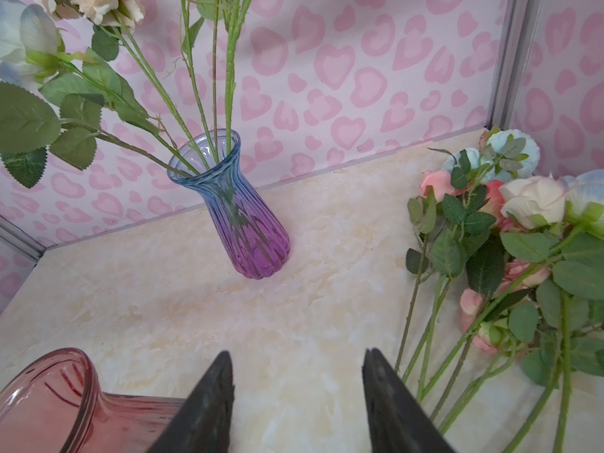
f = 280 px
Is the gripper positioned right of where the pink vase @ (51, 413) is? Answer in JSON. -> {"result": true}
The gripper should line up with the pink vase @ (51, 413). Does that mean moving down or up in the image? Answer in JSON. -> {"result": "down"}
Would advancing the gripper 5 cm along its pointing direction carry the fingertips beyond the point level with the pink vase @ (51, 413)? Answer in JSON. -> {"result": false}
